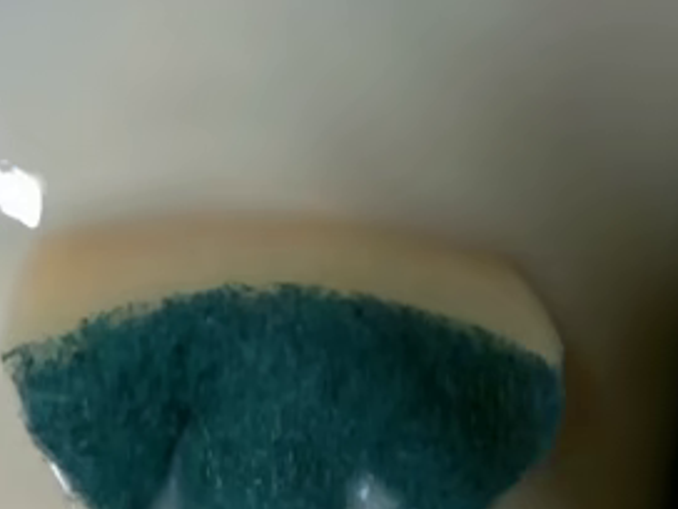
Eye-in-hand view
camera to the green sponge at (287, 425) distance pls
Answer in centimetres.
About 8 centimetres from the camera.
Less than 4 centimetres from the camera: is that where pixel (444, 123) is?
No
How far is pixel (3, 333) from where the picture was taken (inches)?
Around 4 inches.
